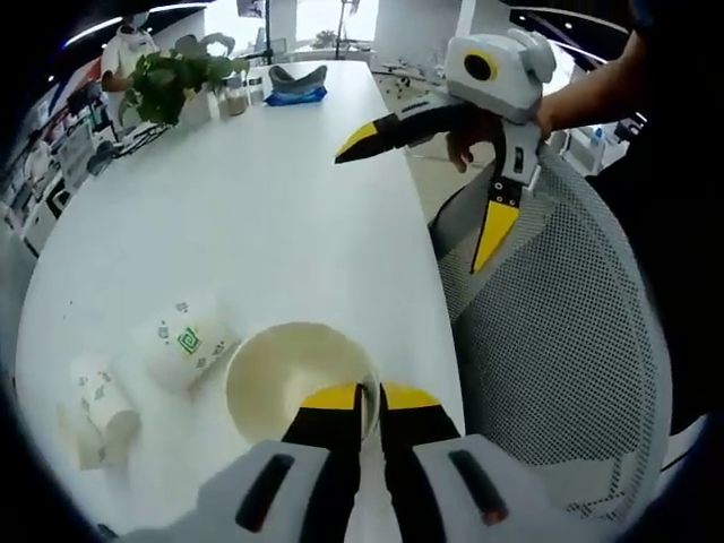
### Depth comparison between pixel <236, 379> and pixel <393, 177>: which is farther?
Pixel <393, 177>

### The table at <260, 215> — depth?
28.2cm

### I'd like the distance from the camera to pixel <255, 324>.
20.6cm

